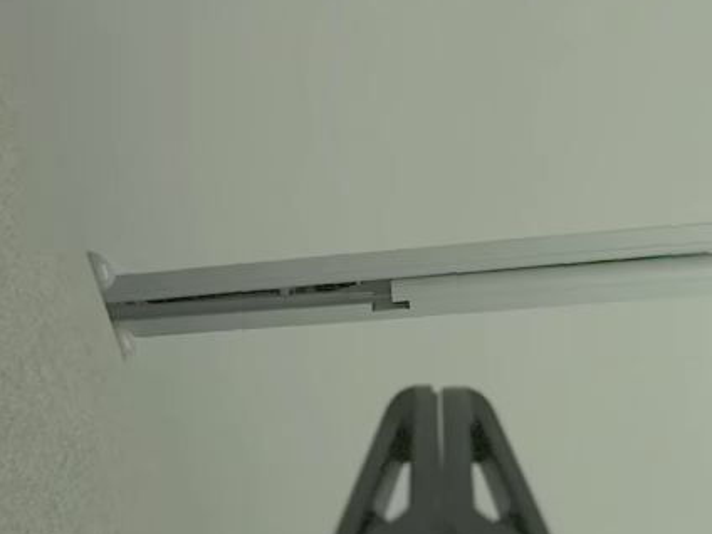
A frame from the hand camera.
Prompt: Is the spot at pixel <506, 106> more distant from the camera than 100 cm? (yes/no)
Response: no

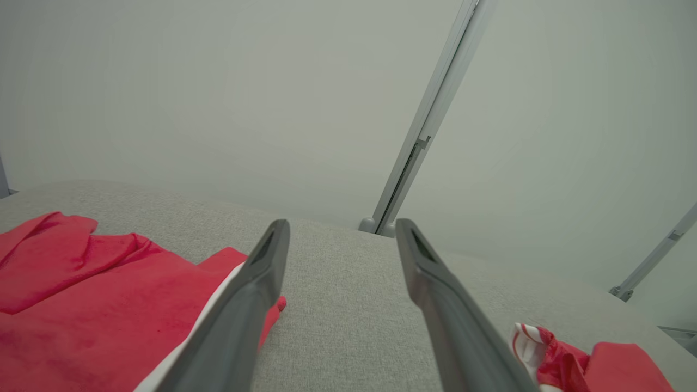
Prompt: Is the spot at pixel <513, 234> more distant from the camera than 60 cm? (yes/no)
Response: yes

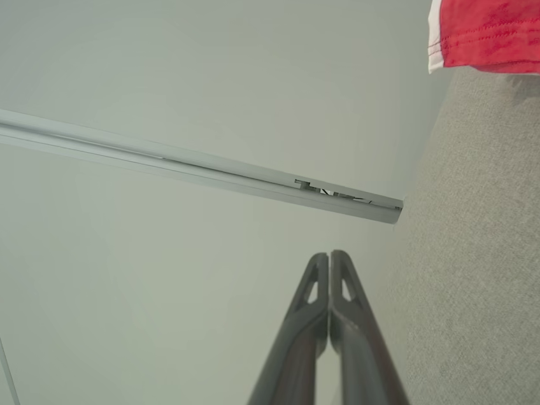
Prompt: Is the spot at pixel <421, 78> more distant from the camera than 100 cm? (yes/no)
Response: no

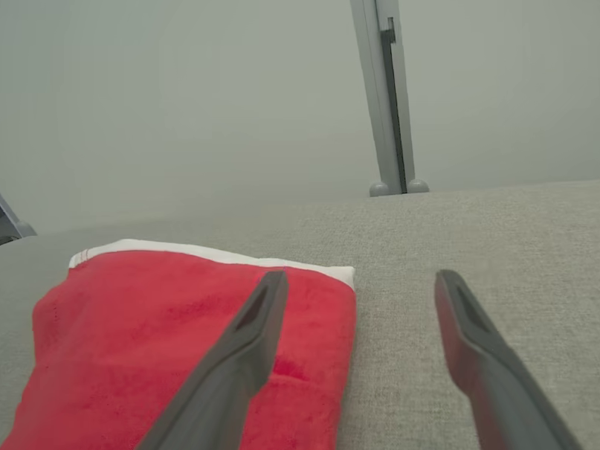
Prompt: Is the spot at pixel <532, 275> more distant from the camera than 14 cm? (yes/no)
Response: yes

